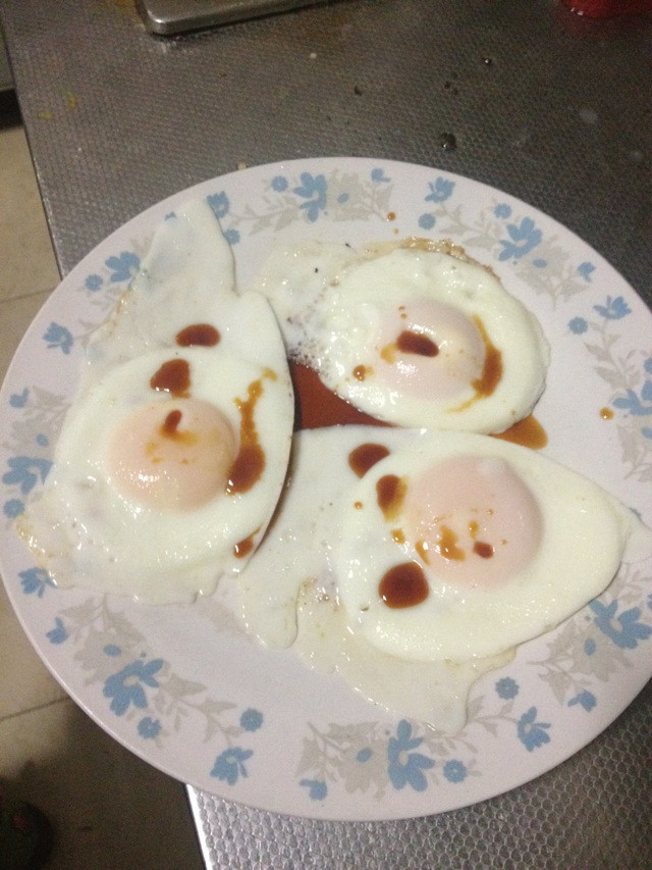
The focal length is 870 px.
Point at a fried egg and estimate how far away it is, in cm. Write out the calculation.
Pixel: (169, 429)
Opposite edges: (126, 592), (209, 206)
Apparent span = √((209 - 126)² + (592 - 206)²) = 395 px
Real span ≈ 13.6 cm
Distance from the camera = focal length · real span / apparent span = 870 · 13.6 / 395 = 30.0 cm
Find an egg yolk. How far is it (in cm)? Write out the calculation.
Pixel: (473, 521)
Opposite edges: (408, 485), (534, 554)
Apparent span = √((534 - 408)² + (554 - 485)²) = 144 px
Real span ≈ 4.9 cm
Distance from the camera = focal length · real span / apparent span = 870 · 4.9 / 144 = 29.6 cm
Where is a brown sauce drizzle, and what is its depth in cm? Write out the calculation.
Pixel: (249, 443)
Opposite edges: (240, 492), (266, 371)
Apparent span = √((266 - 240)² + (492 - 371)²) = 124 px
Real span ≈ 4.3 cm
Distance from the camera = focal length · real span / apparent span = 870 · 4.3 / 124 = 30.2 cm
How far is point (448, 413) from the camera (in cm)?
31.8
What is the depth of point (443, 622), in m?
0.290
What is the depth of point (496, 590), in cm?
29.4
